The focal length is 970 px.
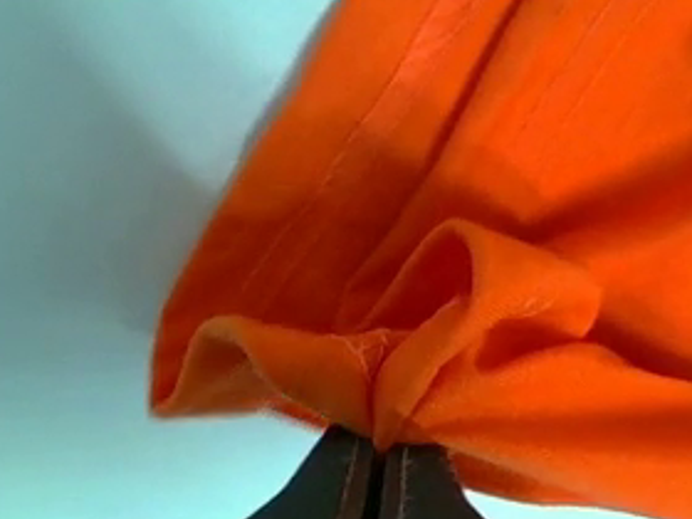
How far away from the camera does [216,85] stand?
0.476 ft

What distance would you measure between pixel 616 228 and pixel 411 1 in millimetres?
52

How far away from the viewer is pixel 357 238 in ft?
0.524

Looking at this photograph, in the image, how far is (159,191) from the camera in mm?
156

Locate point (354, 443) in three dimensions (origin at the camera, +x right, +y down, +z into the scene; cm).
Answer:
(0.1, 2.4, 12.7)

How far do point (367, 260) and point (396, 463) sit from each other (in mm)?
50

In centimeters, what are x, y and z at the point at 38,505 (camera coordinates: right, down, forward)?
(-6.2, 5.0, 19.7)

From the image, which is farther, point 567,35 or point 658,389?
point 658,389

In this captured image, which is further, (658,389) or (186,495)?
(186,495)

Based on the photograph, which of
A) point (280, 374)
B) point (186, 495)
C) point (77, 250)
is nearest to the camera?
point (280, 374)

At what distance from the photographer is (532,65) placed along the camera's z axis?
0.474 ft

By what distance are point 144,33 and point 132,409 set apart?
0.075 m

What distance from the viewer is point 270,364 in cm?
14.1

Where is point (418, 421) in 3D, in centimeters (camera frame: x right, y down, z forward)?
(1.1, 2.3, 13.7)

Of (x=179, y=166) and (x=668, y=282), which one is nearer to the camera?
(x=179, y=166)

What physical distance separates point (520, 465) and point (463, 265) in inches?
1.41

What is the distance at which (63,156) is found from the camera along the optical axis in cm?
15.0

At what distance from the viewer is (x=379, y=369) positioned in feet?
0.456

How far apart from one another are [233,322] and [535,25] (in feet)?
0.206

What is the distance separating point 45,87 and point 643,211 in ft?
0.311

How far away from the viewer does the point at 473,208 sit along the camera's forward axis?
157mm

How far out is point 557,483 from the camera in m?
0.169

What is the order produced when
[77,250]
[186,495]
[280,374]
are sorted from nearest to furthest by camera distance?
[280,374], [77,250], [186,495]
